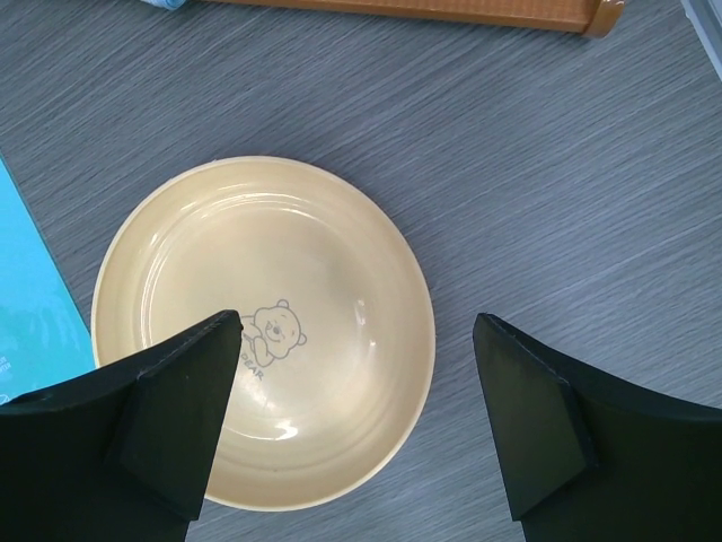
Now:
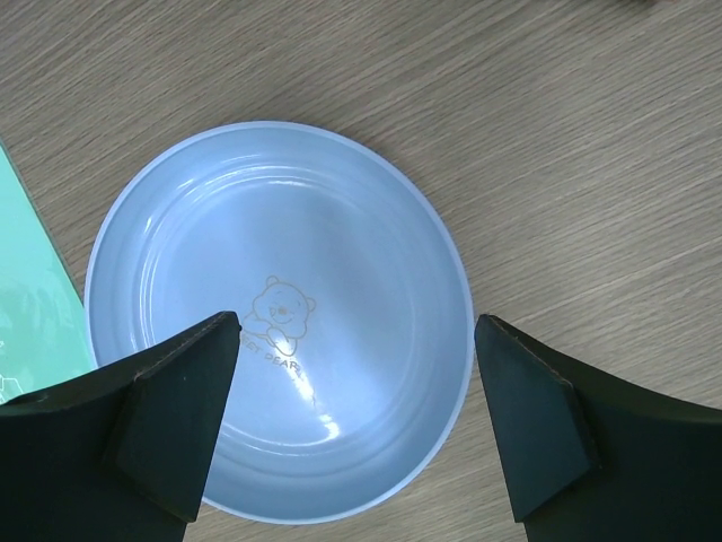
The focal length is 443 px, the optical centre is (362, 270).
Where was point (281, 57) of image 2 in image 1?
[265, 95]
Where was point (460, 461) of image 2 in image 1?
[442, 461]
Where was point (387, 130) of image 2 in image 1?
[361, 156]
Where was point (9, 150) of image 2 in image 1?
[20, 186]
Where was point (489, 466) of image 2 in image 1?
[469, 466]
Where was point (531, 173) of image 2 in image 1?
[492, 190]
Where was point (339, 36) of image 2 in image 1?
[316, 76]
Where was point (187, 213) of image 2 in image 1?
[183, 237]
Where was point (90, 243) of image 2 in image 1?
[94, 268]
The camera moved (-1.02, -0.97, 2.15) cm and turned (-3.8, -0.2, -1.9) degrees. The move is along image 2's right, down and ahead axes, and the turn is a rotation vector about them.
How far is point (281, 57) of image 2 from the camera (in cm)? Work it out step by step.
Same point in image 1: (265, 95)
Lens distortion: small
Without the rotation = (265, 95) rotated by (3.8, 0.2, 1.9) degrees = (270, 57)
Disparity in x = 270 − 281 = -11 px
Pixels from centre = 270 − 362 = -92 px
Depth = (focal length × move right − pixels from centre × move ahead) ÷ disparity = (443 × (-1.02) − (-92) × 2.15) ÷ (-11) = (-451.86 − (-197.8)) ÷ (-11) = -254.06 ÷ (-11) = 23.1 cm
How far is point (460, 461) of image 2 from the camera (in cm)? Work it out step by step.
Same point in image 1: (442, 461)
Lens distortion: small
Without the rotation = (442, 461) rotated by (3.8, 0.2, 1.9) degrees = (436, 430)
Disparity in y = 430 − 461 = -31 px
Pixels from centre = 430 − 270 = 160 px
Depth = (focal length × move down − pixels from centre × move ahead) ÷ disparity = (443 × (-0.97) − 160 × 2.15) ÷ (-31) = (-429.71 − 344) ÷ (-31) = -773.71 ÷ (-31) = 25.0 cm
